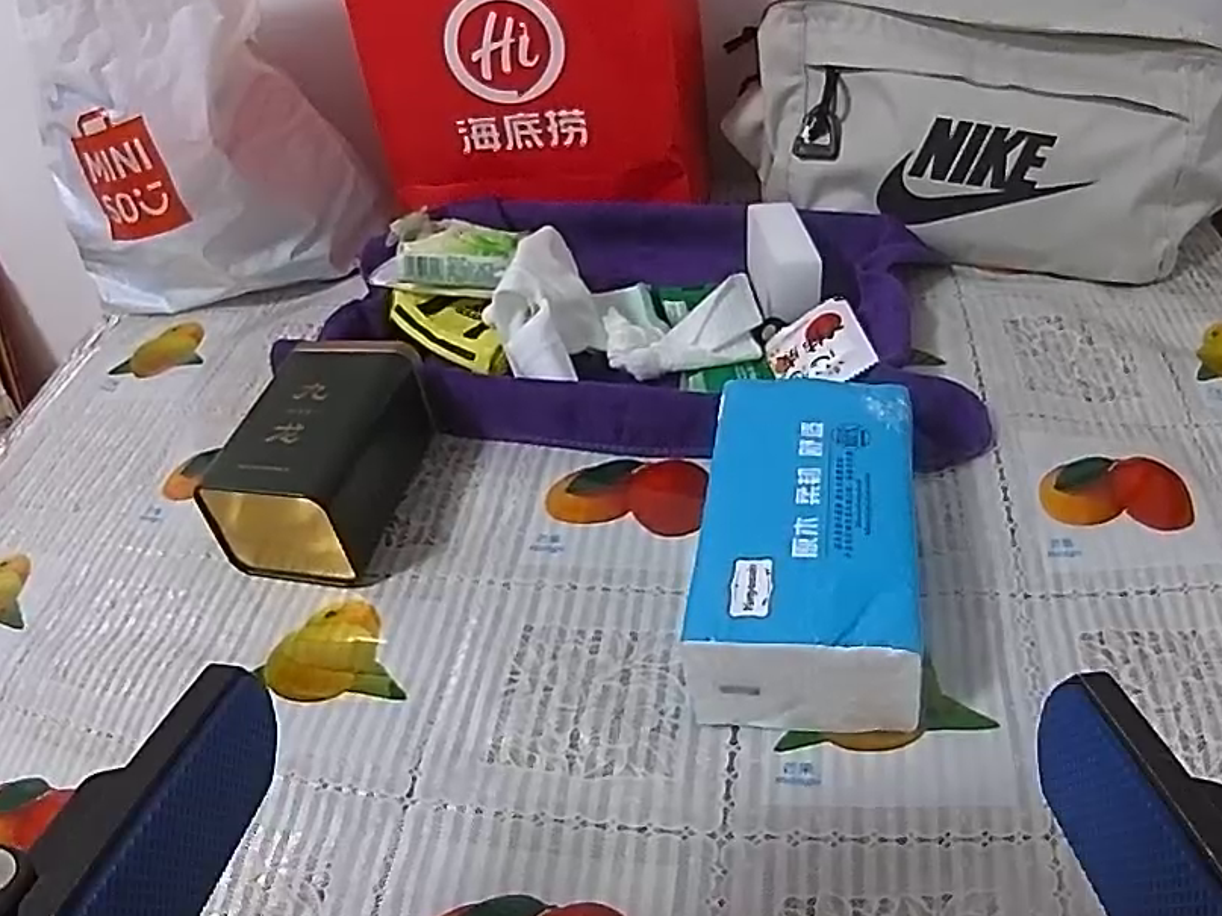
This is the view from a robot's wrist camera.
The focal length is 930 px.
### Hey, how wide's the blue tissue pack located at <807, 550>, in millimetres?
About 87 millimetres across.

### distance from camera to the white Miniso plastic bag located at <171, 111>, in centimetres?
54.0 centimetres or so.

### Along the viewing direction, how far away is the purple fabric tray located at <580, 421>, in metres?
It's 0.489 metres away.

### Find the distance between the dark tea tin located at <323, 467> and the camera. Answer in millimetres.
411 millimetres.

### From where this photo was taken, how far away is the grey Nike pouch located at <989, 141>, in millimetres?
556 millimetres.

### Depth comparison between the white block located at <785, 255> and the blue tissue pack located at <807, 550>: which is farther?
The white block.

